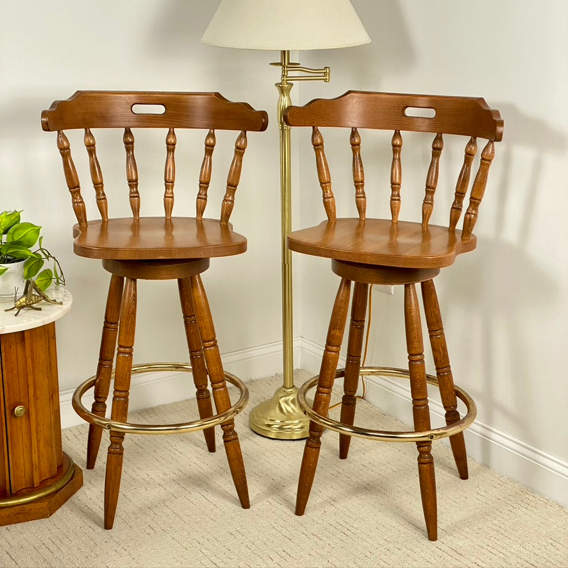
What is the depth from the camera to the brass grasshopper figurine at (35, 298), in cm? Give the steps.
Opposite edges: (26, 279), (61, 305)
Real span parallel to the image plane: about 10.8 cm
Span in the image = sqrt((61 - 26)^2 + (305 - 279)^2) = 44 px
Focal length: about 780 px
Depth = focal length * real span / span in the image = 780 * 10.8 / 44 = 191.5 cm
